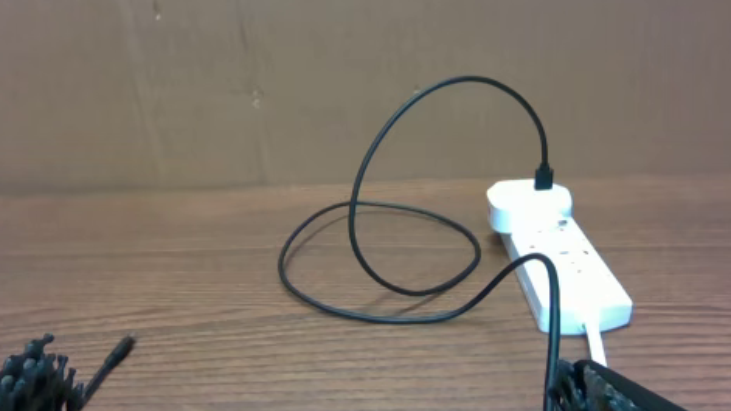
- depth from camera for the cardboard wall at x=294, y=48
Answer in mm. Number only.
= 571
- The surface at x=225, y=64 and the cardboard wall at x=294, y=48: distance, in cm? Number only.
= 8.5
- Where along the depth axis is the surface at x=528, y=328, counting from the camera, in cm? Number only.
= 38.3
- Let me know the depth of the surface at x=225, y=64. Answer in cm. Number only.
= 58.3
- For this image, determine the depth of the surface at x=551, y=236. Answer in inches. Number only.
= 17.6
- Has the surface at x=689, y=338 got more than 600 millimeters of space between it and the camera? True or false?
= false
